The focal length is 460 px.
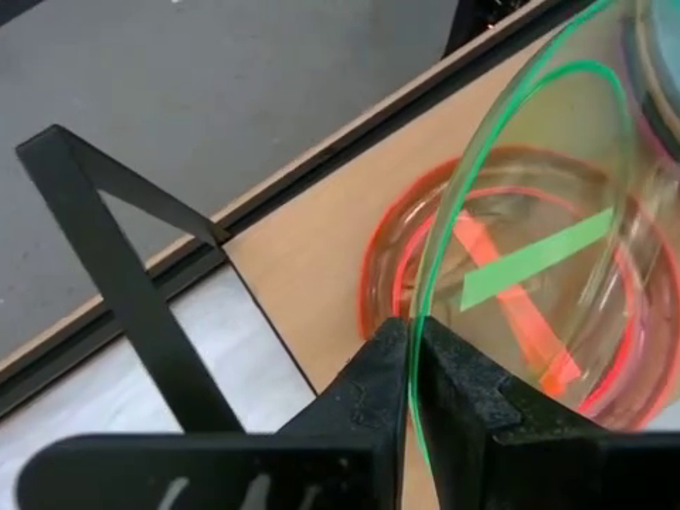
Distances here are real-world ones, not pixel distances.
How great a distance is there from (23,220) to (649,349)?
1.247 metres

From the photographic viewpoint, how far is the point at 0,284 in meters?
1.065

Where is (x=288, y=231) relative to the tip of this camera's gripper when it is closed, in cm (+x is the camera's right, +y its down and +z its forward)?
(-4.5, -3.2, 13.2)

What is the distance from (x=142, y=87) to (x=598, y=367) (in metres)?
1.193

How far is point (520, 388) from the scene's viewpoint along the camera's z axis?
0.218 feet

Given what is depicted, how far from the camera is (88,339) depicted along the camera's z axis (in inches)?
11.28

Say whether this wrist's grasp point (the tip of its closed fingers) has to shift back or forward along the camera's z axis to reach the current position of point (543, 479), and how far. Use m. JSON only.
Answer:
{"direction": "back", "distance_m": 0.063}

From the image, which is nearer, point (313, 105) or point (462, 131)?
point (462, 131)

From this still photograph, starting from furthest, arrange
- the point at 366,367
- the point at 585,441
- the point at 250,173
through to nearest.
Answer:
1. the point at 250,173
2. the point at 366,367
3. the point at 585,441

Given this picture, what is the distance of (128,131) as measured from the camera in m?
1.115

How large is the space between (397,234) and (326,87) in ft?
3.101

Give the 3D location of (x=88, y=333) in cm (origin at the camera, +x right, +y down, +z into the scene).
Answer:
(-15.1, 4.8, 28.8)

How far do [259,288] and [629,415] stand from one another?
0.612 ft

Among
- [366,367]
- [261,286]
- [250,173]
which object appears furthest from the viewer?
[250,173]

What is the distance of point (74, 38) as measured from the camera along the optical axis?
117.6cm

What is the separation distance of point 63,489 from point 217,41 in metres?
1.256

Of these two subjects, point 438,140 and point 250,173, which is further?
point 250,173

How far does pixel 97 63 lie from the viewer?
3.801 ft

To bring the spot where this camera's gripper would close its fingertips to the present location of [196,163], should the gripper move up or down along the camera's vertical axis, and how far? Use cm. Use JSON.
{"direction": "up", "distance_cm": 23.0}

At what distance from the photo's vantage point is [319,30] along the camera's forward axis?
1.123m

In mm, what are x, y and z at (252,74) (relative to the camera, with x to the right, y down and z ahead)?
(-206, -432, 1117)

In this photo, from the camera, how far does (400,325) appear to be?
98 mm

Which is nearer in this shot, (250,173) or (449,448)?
(449,448)

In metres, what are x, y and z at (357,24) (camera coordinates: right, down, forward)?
(0.045, -0.560, 1.116)

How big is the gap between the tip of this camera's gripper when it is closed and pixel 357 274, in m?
0.126

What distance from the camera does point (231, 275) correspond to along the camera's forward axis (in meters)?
0.288

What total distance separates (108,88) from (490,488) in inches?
51.07
